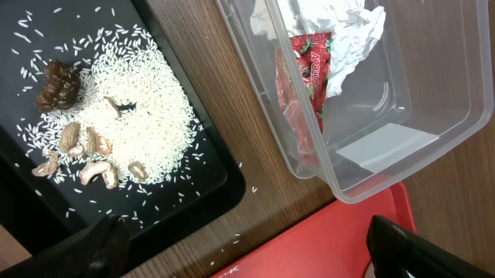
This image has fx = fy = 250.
- finger alignment to the red tray located at column 320, row 249: 10.0 cm right, then 21.7 cm down.
- the black tray located at column 33, row 219 side-to-side offset from the jaws: 19.5 cm left.
- forward gripper travel left to the red tray located at column 320, row 249: 17.3 cm.
- gripper advance to level with the black tray located at column 33, row 219: 10.0 cm.
